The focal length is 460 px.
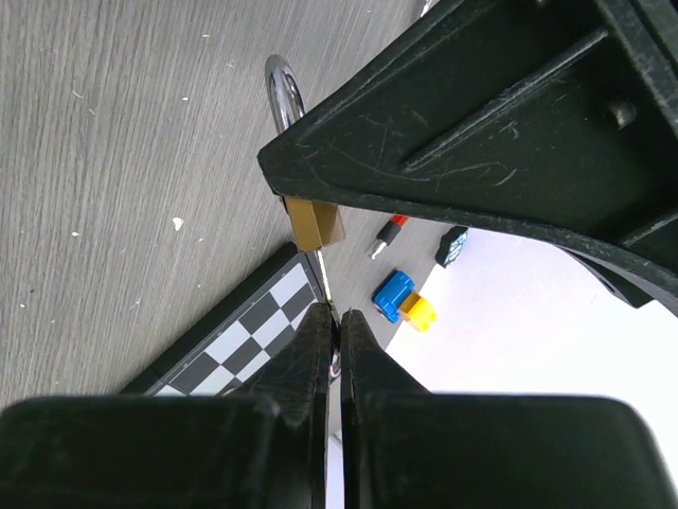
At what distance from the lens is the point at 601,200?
10.0cm

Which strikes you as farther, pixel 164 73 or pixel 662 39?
pixel 164 73

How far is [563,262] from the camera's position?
25.93 inches

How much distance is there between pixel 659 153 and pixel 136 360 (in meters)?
0.353

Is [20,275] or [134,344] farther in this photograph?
[134,344]

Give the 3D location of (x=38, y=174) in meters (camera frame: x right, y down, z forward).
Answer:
(-0.143, -0.038, 0.219)

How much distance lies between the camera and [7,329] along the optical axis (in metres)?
0.254

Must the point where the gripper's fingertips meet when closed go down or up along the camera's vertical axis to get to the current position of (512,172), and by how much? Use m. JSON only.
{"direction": "up", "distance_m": 0.036}

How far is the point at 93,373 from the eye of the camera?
32.3 cm

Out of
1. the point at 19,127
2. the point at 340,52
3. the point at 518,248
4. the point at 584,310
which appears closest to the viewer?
the point at 19,127

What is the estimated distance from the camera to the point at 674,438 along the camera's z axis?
596mm

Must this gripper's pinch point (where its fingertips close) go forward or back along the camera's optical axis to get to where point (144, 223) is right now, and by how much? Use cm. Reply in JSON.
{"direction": "forward", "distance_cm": 13.1}

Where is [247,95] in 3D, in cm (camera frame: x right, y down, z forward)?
(-5.6, -9.7, 28.2)

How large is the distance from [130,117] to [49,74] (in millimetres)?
42

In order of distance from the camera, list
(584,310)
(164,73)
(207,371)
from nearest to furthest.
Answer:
1. (164,73)
2. (207,371)
3. (584,310)

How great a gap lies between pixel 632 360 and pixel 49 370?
67.6 centimetres

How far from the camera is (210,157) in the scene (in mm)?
288

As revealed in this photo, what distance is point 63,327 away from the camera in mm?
280

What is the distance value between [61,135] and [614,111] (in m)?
0.226

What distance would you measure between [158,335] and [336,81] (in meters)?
0.232

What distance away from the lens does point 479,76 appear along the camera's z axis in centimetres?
10.2

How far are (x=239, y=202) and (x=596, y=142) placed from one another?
0.265 meters

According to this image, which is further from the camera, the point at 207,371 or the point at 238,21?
the point at 207,371

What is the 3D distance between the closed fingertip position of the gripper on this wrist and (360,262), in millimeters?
386

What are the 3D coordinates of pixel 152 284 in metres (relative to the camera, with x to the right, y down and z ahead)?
(-0.128, 0.021, 0.315)

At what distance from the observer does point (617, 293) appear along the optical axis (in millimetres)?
151

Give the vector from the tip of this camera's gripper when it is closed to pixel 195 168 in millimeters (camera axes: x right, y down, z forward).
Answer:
(-88, -71, 135)
